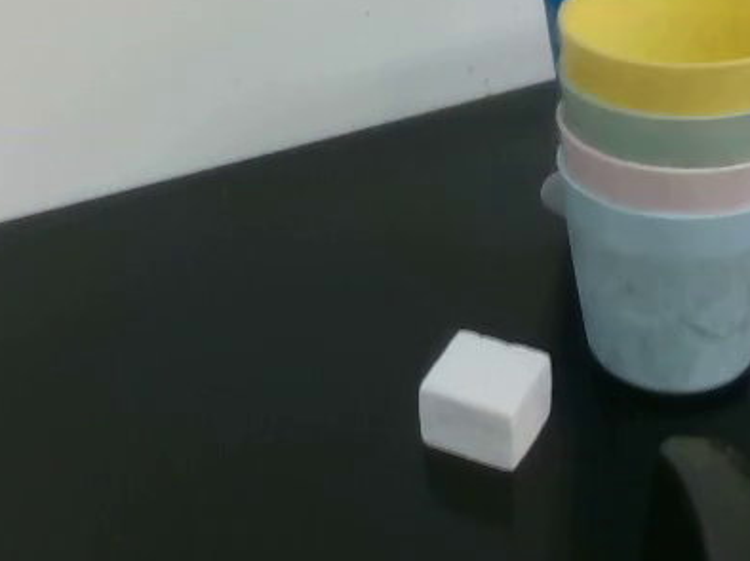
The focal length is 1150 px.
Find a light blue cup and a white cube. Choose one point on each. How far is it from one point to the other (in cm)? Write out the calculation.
Light blue cup: pixel (676, 290), depth ≈ 40.0 cm
White cube: pixel (486, 394), depth ≈ 39.2 cm
Difference across the image ≈ 7.5 cm
Depth difference = 40.0 - 39.2 = 0.8 cm
Distance = √(difference across the image² + depth difference²) = √(7.5² + 0.8²) = 7.5 cm
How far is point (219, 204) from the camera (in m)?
0.589
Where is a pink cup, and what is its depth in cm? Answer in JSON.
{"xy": [697, 191], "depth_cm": 37.0}
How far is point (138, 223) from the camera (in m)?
0.581
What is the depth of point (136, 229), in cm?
57.5
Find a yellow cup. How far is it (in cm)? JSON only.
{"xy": [659, 38], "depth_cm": 40.5}
